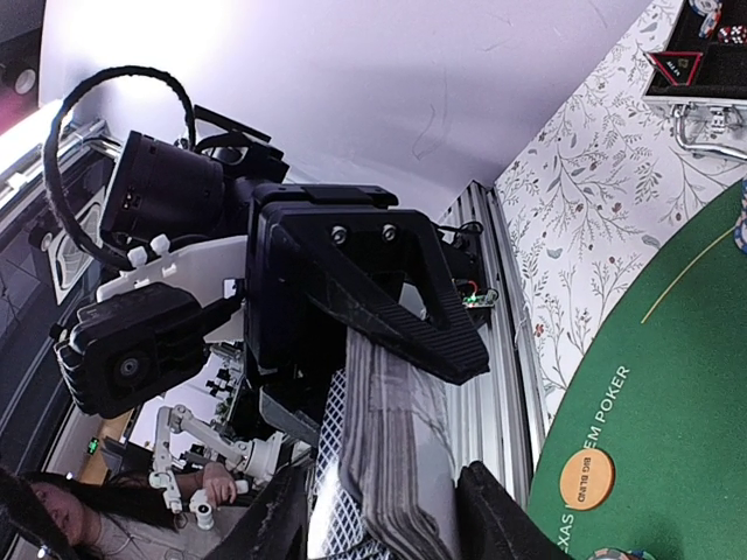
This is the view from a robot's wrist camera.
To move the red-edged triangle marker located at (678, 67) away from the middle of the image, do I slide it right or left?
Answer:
right
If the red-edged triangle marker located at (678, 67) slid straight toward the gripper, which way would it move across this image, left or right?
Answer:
left
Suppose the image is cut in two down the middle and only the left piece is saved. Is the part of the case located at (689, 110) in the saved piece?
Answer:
no
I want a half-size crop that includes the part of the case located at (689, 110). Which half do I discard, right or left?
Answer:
left
